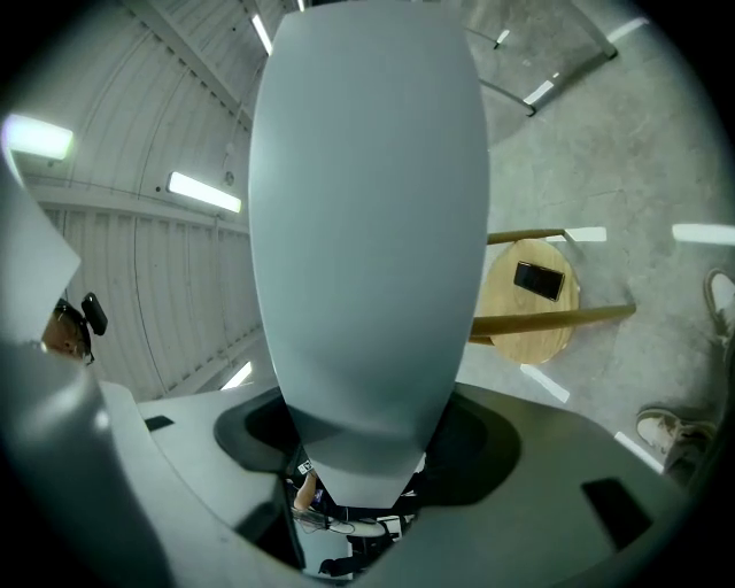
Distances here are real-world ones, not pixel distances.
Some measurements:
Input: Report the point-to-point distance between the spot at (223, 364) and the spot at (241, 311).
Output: approximately 0.93 metres
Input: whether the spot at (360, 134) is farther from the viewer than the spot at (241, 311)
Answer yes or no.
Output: no
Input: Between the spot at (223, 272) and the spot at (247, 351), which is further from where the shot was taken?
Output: the spot at (247, 351)
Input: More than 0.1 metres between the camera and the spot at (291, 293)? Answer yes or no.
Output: no
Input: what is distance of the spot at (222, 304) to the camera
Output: approximately 2.08 metres
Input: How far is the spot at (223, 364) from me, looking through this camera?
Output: approximately 1.89 metres
